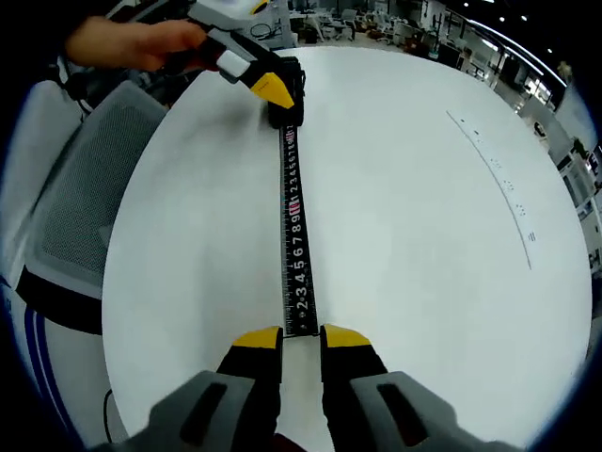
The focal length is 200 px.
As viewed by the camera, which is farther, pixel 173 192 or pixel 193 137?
pixel 193 137

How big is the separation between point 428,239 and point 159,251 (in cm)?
27.3

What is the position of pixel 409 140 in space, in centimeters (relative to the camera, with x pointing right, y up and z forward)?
(13.5, 11.9, 21.0)

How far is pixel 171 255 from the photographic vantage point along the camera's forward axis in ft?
0.564

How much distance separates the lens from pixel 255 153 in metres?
0.215

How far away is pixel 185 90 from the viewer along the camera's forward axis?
14.36 inches

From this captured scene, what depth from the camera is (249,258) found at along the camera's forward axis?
0.540 feet

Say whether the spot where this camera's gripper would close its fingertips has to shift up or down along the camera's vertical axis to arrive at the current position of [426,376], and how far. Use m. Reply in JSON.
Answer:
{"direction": "down", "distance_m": 0.057}

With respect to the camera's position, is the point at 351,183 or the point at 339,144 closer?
the point at 351,183

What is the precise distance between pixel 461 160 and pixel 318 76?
29.7cm

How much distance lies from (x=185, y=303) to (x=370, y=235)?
0.177 m

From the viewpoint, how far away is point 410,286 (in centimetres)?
14.3

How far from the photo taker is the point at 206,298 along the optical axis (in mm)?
153

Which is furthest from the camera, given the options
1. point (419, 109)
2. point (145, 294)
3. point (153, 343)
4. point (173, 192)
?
point (419, 109)

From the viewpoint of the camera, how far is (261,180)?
0.647 ft

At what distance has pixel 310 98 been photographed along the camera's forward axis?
0.854 ft

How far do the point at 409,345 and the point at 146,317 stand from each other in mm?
252

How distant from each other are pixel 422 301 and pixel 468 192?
0.149 meters

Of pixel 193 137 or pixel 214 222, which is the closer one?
pixel 214 222

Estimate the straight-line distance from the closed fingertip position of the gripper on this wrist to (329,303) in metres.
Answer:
0.026

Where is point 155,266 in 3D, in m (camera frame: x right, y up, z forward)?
(-0.160, -0.036, 0.168)

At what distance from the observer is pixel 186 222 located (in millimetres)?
186

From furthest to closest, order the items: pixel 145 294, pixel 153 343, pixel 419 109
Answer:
pixel 419 109, pixel 145 294, pixel 153 343

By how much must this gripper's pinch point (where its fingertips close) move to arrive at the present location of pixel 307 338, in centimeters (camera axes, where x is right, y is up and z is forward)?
(-0.2, -1.7, 1.0)

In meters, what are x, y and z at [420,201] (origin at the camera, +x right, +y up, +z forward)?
(0.117, 0.032, 0.174)

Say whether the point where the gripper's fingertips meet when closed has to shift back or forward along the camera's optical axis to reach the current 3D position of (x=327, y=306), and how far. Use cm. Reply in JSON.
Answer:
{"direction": "forward", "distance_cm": 1.9}
